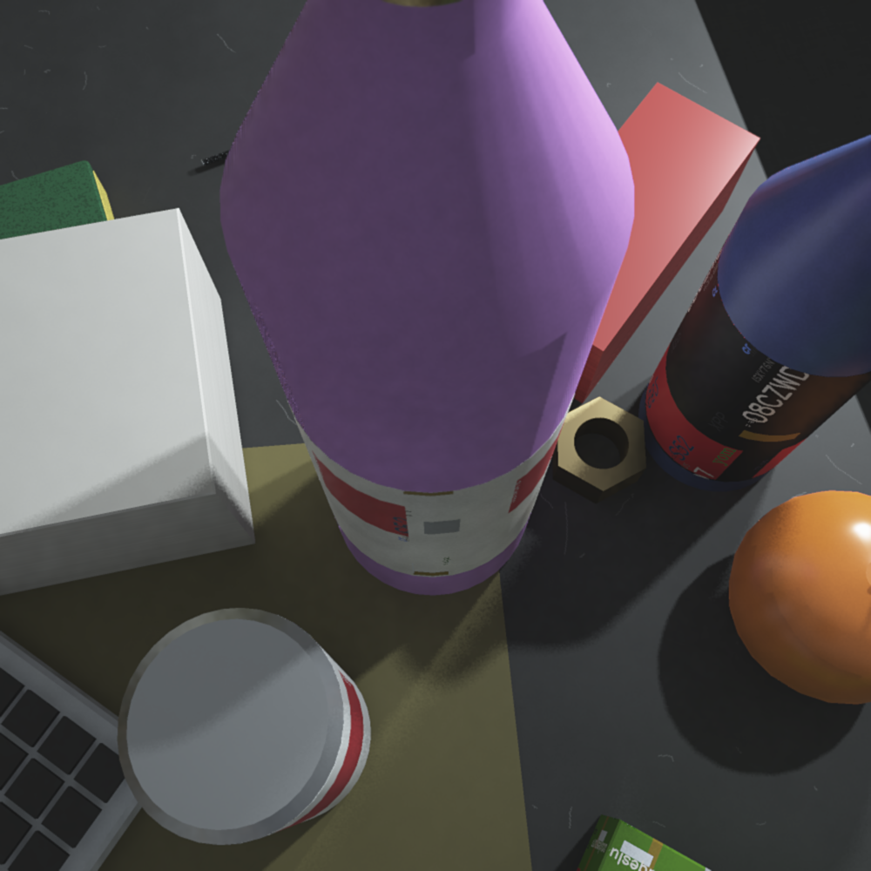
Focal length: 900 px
Where along the depth axis is the nut located at (614, 430), counting from the camera? A rough figure will do. 41cm
The point at (63, 424): how much farther than the point at (611, 130)? A rough figure will do. 15cm
Tell me by how much the point at (40, 573) is farther from the camera than the point at (467, 391). A rough figure will do. 19cm
How far does the camera sit from the can located at (239, 728)? A rough figure will do. 26cm
More than 22cm between the camera and the point at (394, 124)? Yes or no? no
